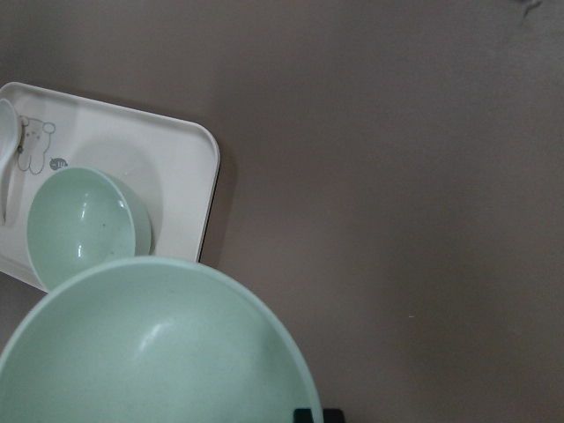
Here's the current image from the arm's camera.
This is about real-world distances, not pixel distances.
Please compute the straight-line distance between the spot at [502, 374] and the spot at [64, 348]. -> ~12.1 inches.
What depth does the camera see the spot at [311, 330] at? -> ~14.5 inches.
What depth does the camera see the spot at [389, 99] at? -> ~13.3 inches.
